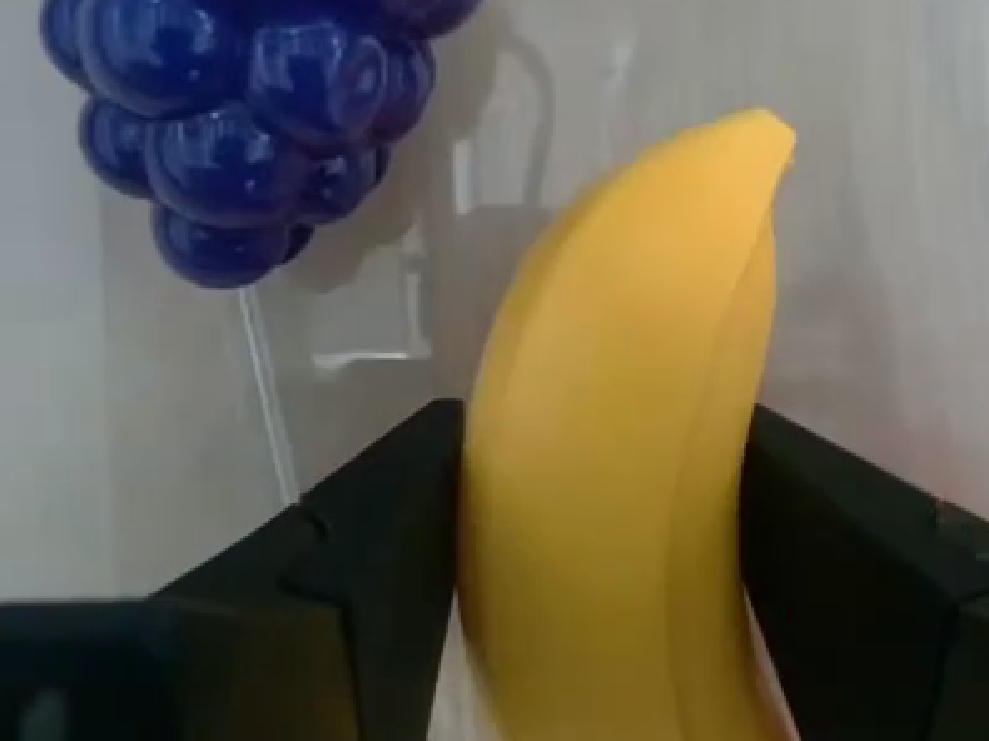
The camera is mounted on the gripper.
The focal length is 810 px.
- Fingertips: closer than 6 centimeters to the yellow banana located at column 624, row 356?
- yes
